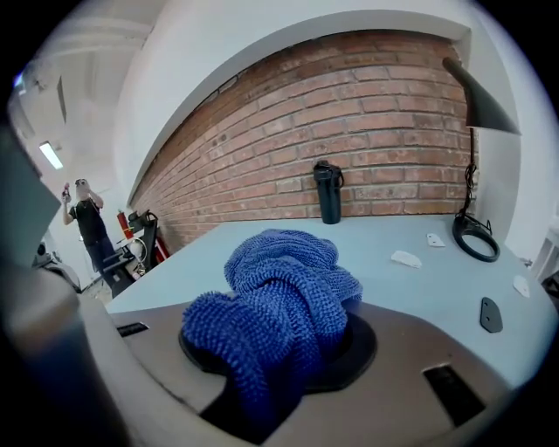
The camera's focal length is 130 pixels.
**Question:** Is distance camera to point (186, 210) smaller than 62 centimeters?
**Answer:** no

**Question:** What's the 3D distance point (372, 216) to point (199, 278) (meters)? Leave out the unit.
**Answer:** 0.606

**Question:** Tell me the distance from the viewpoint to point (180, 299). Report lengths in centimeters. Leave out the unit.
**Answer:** 25.6

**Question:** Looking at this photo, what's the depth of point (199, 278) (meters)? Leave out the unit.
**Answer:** 0.328

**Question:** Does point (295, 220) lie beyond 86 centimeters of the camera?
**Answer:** no

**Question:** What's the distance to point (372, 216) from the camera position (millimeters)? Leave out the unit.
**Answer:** 428

